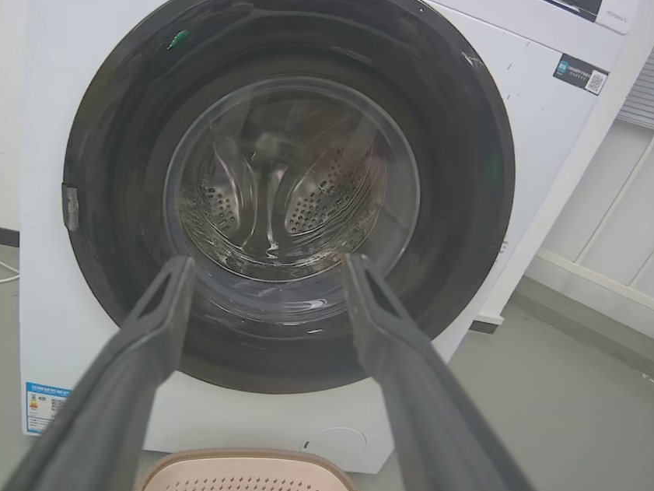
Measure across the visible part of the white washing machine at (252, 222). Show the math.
Real size ~ 61.7 cm
Endpoints: (21, 222), (529, 222)
Size in pixels = 529 - 21 = 508 px
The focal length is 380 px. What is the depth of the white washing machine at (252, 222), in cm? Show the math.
Distance from the camera = focal length * real size / size in pixels = 380 * 61.7 / 508 = 46.2 cm
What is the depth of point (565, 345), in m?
1.408
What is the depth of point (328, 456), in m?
0.656
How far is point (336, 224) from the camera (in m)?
0.519
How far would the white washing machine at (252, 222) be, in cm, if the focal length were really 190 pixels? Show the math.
Distance from the camera = focal length * real size / size in pixels = 190 * 61.7 / 508 = 23.1 cm
